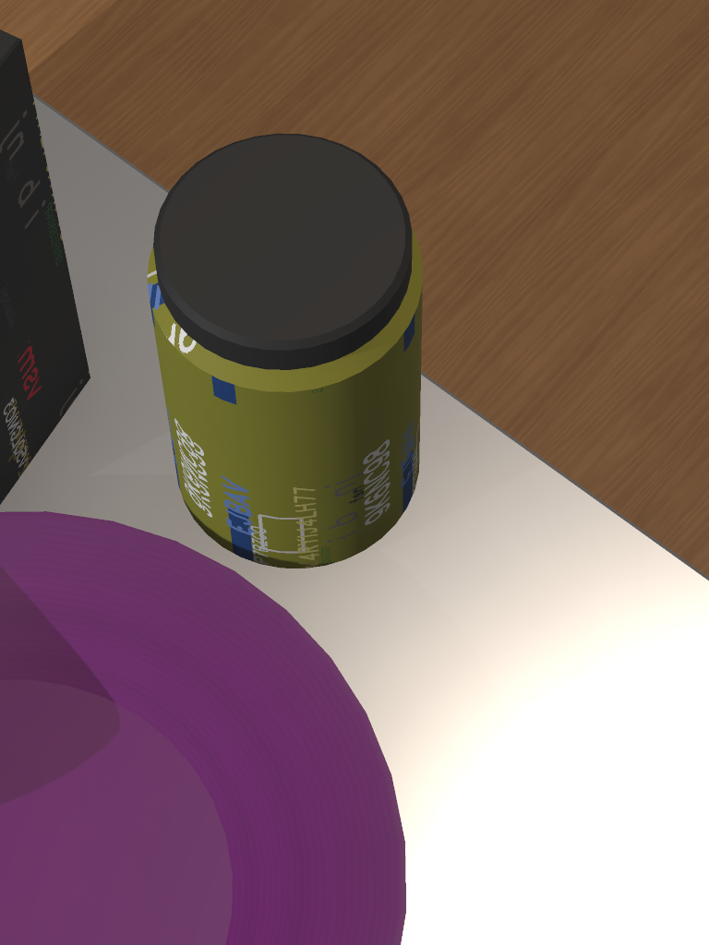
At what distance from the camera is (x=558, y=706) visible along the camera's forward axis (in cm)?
83.1

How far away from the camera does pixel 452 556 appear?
857 mm

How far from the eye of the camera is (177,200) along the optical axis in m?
0.756

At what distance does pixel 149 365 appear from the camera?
894 millimetres

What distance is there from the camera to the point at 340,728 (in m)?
0.810

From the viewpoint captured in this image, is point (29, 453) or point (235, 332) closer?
point (235, 332)

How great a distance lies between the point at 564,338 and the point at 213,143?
28.6 cm

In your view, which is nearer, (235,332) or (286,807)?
(235,332)

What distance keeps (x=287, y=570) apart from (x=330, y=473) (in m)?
0.070

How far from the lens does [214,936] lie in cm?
79.2

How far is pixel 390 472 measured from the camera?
821mm

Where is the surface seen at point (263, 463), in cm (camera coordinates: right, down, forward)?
(-2.8, -0.3, 78.8)

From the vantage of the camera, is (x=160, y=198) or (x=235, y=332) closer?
(x=235, y=332)

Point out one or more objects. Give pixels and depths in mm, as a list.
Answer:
- jar [290, 348]: 733 mm

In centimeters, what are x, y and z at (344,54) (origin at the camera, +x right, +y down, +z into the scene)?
(-0.7, -29.6, 182.6)

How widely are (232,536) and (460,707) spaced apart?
0.093 m

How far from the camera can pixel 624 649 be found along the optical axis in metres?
0.841

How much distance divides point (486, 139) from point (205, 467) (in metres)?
1.016
